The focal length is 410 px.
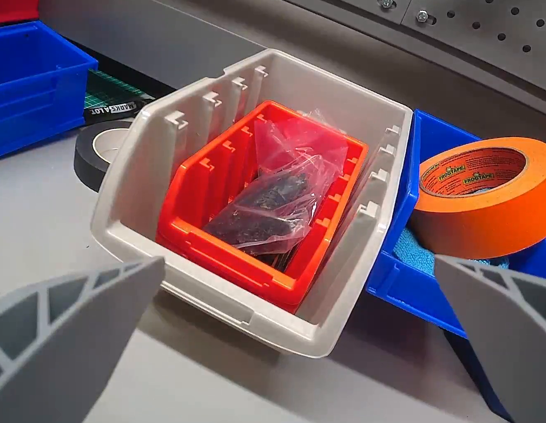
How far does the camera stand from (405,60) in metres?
0.373

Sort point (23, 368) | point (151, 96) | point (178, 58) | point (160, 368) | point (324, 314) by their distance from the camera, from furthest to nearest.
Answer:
point (151, 96)
point (178, 58)
point (160, 368)
point (324, 314)
point (23, 368)

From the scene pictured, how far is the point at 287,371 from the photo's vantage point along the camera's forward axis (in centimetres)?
29.4

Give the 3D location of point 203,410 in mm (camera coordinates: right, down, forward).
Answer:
(-43, 123, 253)

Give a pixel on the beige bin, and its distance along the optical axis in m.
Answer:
(236,204), 0.293 m

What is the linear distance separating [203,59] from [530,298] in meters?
0.388

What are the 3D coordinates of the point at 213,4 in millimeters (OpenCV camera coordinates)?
(-67, -221, 409)

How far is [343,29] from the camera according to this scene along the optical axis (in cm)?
37.8

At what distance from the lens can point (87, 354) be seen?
3.30 inches

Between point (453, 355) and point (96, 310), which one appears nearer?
point (96, 310)

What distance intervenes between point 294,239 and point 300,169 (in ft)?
0.267

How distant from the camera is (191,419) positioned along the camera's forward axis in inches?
9.72

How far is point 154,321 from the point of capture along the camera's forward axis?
0.959ft

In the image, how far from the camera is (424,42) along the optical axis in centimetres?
35.2

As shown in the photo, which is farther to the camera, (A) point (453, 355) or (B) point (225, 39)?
(B) point (225, 39)

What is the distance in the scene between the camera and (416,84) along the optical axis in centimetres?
38.1

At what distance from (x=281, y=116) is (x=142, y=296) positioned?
27.4 cm

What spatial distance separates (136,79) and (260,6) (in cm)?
25.2
